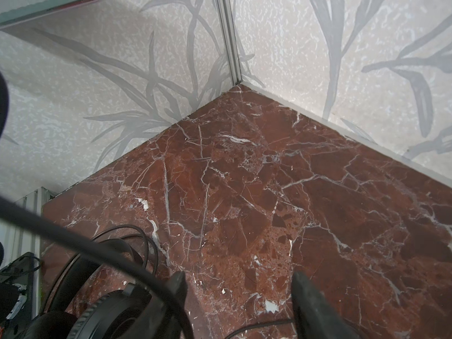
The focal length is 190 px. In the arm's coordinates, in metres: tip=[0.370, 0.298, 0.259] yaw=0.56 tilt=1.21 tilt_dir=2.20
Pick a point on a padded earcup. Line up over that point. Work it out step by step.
Padded earcup: pixel (52, 325)
Going straight down, the gripper lands at: (267, 328)
Error right in the image: about -0.297 m
Error up in the image: about 0.006 m
Image right, in the arm's axes = (cos(yaw), sin(yaw)) = (cos(0.56), sin(0.56)) = (0.847, 0.531)
Image up, in the arm's axes = (-sin(yaw), cos(yaw)) = (-0.531, 0.847)
Move = error right * image right + error up * image up = -0.297 * (0.847, 0.531) + 0.006 * (-0.531, 0.847) = (-0.255, -0.153) m
New position = tip + move = (0.370, 0.298) + (-0.255, -0.153) = (0.115, 0.145) m
Length of the move = sqrt((-0.255)^2 + (-0.153)^2) = 0.297 m
Lined up to begin with (within 0.02 m)? 0.297 >= 0.02, so no
